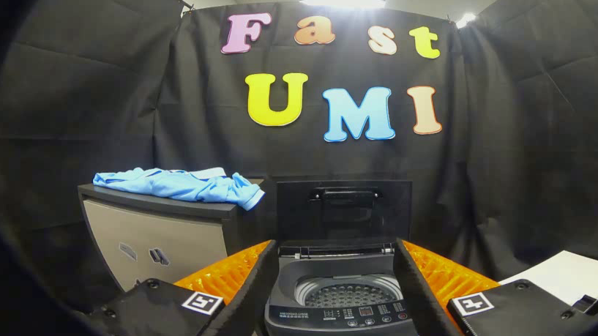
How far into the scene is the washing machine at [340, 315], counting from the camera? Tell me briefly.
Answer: 38.2 cm or so.
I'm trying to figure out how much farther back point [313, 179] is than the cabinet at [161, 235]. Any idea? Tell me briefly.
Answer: 80.5 cm more distance.
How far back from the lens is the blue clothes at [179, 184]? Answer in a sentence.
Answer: The blue clothes at [179, 184] sit about 39.0 cm away.
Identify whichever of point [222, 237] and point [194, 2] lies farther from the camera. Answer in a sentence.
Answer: Point [194, 2] is further away.
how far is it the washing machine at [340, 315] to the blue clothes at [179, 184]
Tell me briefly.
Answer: ~40.9 cm
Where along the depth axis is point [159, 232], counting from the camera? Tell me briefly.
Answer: 36.4 cm from the camera.
